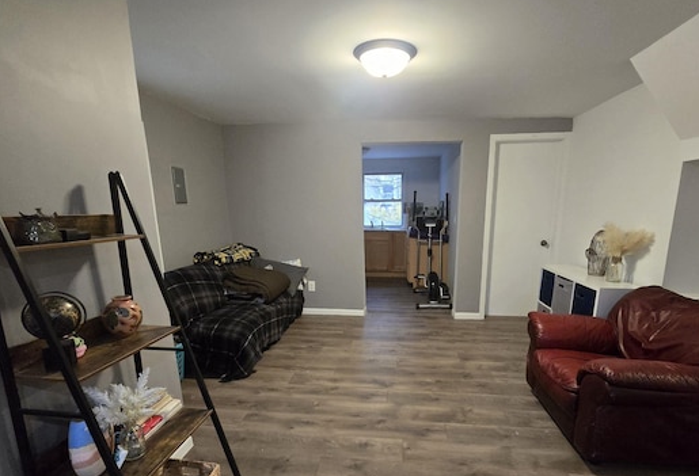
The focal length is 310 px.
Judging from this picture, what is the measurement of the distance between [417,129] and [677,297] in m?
2.65

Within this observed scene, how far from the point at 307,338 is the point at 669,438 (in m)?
2.75

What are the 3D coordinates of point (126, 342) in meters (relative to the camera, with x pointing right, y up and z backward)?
(-0.81, -0.39, -1.17)

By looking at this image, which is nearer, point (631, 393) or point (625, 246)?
point (631, 393)

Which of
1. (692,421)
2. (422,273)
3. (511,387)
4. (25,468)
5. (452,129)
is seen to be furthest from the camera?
(422,273)

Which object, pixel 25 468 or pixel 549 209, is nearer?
pixel 25 468

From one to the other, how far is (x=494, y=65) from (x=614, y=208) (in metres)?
1.65

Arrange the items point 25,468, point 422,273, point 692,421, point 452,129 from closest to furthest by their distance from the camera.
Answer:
point 25,468 → point 692,421 → point 452,129 → point 422,273

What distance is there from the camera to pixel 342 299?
3910mm

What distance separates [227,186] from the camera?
13.0 feet

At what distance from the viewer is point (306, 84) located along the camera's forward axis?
8.34ft

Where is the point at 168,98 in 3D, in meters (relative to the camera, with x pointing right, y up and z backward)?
(-1.57, 1.21, -2.92)

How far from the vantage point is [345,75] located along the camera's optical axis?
92.8 inches

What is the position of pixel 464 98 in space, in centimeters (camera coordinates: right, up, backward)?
(105, 124, -280)

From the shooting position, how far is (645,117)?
2.27m

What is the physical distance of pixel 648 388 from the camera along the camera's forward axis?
52.8 inches

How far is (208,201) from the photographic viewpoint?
3596 mm

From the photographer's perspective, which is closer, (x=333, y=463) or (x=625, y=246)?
(x=333, y=463)

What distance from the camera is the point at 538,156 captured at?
3.45 metres

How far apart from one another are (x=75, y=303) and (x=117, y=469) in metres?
0.55

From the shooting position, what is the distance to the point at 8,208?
40.4 inches

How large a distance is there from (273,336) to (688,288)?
11.1ft

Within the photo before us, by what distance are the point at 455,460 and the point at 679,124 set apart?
2501 mm
